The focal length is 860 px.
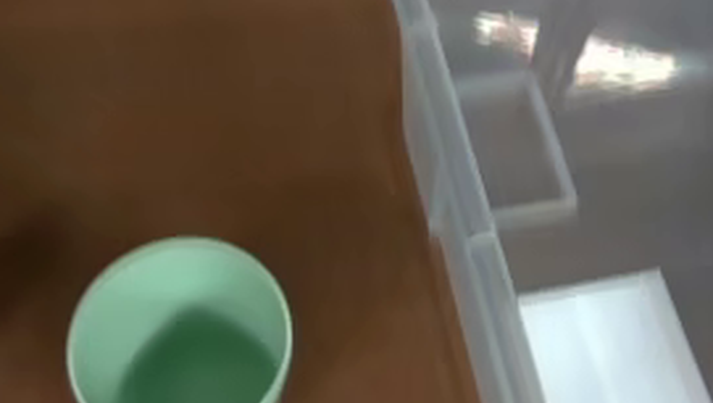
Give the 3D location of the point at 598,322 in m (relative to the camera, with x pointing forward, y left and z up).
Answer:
(0.386, -0.107, -0.054)

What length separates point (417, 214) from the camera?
1.357 ft

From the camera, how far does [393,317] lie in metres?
0.390

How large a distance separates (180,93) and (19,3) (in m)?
0.115

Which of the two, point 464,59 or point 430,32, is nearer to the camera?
point 430,32

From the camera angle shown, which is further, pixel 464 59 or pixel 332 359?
pixel 464 59

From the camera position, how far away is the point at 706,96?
44.2 cm

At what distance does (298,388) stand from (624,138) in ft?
0.662

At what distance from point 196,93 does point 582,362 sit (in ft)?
0.762

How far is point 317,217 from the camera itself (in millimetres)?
412

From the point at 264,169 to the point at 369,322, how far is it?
95mm

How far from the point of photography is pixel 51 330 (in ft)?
1.258

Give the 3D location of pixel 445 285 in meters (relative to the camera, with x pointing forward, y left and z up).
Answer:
(0.397, -0.040, -0.039)

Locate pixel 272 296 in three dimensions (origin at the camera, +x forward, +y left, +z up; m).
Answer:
(0.305, 0.031, -0.034)

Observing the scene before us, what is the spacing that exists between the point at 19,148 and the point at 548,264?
26.8cm

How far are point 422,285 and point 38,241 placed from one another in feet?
0.608

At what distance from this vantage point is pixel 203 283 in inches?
13.11

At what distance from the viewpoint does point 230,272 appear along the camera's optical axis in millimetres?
322

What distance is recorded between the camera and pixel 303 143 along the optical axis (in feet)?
1.419

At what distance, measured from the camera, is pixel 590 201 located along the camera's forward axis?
414 mm

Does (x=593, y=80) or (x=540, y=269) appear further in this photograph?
(x=593, y=80)

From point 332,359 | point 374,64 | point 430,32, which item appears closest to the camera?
point 430,32

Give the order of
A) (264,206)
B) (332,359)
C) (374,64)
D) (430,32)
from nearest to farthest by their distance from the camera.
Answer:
(430,32) → (332,359) → (264,206) → (374,64)
